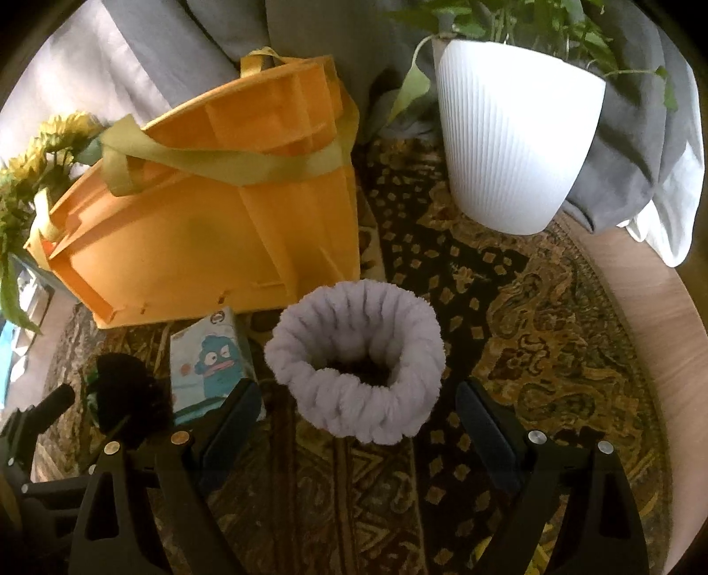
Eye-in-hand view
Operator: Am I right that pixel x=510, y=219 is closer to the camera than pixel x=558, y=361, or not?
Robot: no
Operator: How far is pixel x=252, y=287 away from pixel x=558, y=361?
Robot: Going straight from pixel x=252, y=287 to pixel x=558, y=361 covers 20.9 cm.
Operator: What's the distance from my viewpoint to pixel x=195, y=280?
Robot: The photo places pixel x=195, y=280 at a depth of 17.0 cm.
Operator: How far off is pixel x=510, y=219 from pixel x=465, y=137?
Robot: Pixel x=465, y=137 and pixel x=510, y=219 are 7.7 cm apart.
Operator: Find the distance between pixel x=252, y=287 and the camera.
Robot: The distance between the camera and pixel x=252, y=287 comes out to 17.8 cm.
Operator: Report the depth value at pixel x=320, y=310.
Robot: From where the picture was taken, pixel x=320, y=310 is about 11.9 cm away.
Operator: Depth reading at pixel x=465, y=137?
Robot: Pixel x=465, y=137 lies at roughly 15.9 cm from the camera.
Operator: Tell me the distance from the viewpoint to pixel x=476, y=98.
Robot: Pixel x=476, y=98 has a depth from the camera of 12.4 cm.
